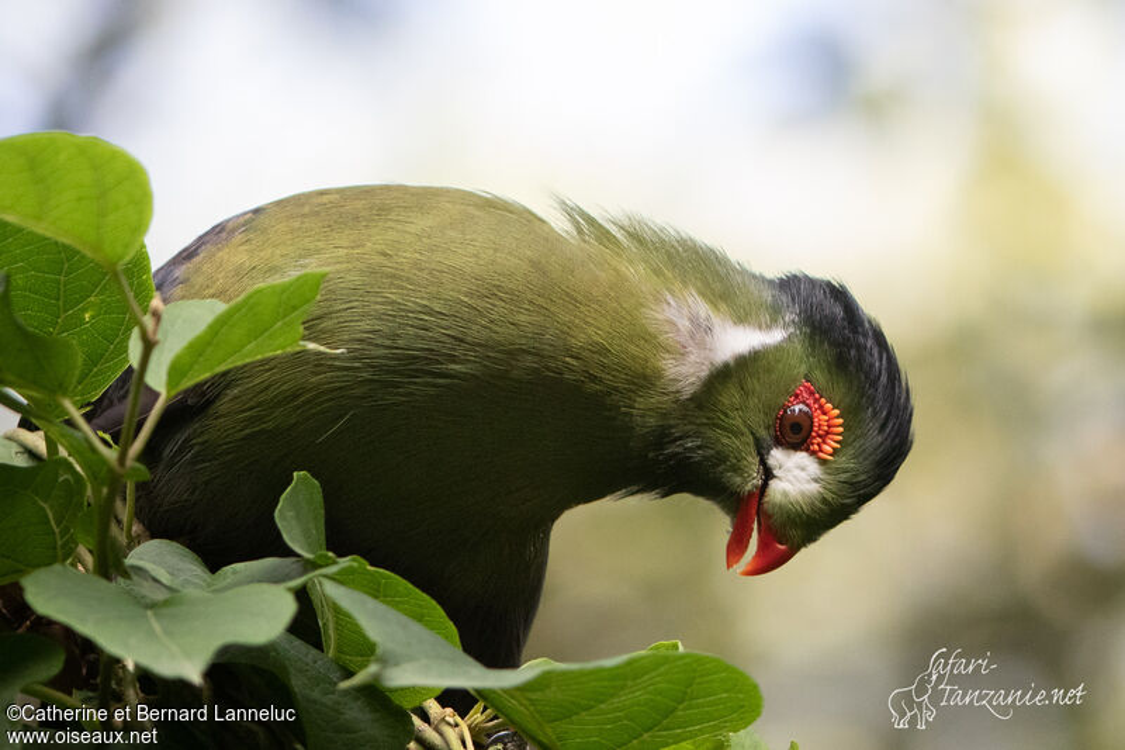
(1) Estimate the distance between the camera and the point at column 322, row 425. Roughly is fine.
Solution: 43 cm
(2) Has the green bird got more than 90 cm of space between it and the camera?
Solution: No
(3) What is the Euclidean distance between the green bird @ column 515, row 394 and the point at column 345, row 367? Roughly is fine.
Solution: 4 cm
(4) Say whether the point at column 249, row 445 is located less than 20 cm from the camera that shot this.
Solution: No
